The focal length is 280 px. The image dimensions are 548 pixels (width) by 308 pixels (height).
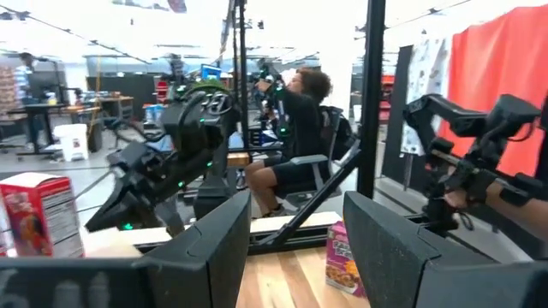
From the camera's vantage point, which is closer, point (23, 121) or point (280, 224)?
point (280, 224)

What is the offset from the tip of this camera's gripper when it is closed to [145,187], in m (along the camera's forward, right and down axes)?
(0.297, -0.201, 0.028)

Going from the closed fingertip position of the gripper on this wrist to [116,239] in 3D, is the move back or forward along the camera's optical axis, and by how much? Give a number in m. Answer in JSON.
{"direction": "forward", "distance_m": 0.328}

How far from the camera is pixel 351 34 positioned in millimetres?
4887

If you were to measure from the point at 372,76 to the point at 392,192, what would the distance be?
9.996 ft

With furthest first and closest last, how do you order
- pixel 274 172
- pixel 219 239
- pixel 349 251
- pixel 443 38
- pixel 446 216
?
pixel 443 38 > pixel 274 172 > pixel 446 216 > pixel 349 251 > pixel 219 239

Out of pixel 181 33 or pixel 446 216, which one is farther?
pixel 181 33

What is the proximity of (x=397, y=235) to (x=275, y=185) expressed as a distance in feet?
6.427

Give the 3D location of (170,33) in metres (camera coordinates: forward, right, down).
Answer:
(4.830, -1.844, -2.146)

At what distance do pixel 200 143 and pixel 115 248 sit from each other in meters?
0.204

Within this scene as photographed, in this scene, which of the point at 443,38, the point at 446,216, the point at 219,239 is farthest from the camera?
the point at 443,38

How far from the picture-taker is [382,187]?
11.526 feet

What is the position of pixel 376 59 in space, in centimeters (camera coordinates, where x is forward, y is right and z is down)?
(60.9, 22.1, -21.3)

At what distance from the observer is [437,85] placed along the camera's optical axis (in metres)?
3.168

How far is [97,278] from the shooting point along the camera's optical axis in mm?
35

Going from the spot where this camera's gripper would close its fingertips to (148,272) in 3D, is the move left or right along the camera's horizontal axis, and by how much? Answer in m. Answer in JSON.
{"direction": "left", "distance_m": 0.026}

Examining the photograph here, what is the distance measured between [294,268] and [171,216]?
331mm

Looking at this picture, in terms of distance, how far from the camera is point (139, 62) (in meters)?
4.818

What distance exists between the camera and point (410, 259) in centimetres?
6.3

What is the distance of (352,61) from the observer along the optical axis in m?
4.952

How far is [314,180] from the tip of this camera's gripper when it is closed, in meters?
1.899

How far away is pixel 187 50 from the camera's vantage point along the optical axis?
4927mm

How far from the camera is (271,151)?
2194 mm

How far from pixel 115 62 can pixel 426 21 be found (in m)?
5.057

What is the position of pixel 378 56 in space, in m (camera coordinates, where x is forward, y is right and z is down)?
(0.608, 0.227, -0.219)

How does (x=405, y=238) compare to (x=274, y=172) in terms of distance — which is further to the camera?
(x=274, y=172)

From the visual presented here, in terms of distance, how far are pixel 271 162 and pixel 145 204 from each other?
1779 millimetres
